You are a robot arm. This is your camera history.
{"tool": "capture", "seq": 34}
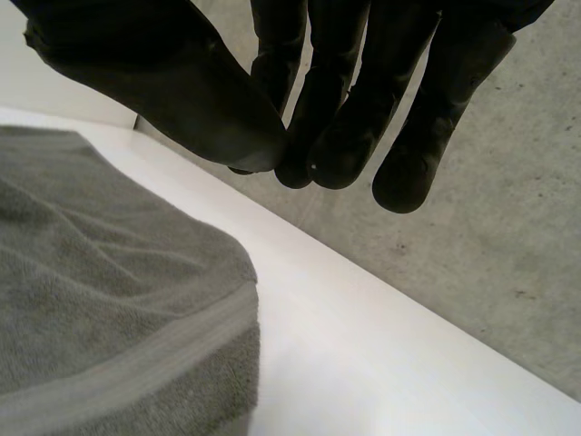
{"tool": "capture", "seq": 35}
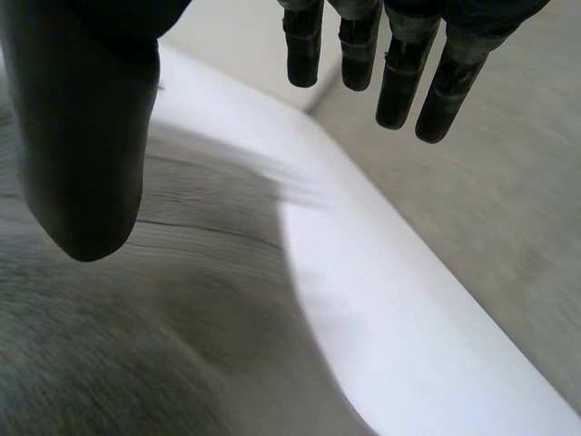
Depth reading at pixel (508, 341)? 21.2in
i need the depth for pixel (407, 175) 28.2in
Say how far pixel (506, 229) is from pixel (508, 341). 6.9in
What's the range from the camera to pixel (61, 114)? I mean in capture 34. 32.2in
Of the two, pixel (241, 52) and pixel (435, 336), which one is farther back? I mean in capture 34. pixel (241, 52)
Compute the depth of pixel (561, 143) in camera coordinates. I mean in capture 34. 21.7in
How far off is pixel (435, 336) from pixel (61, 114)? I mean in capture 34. 35.5in
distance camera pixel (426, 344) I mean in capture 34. 20.7in
